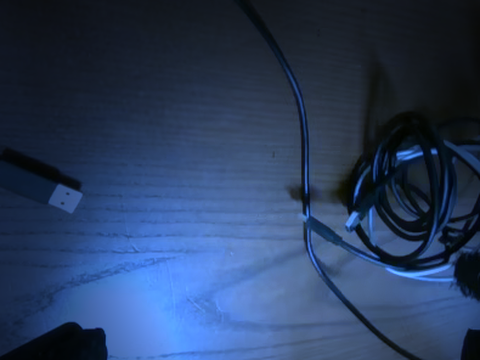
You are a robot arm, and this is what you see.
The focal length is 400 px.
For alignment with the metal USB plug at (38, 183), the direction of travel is left.
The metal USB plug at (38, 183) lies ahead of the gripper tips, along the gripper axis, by 11.2 cm.
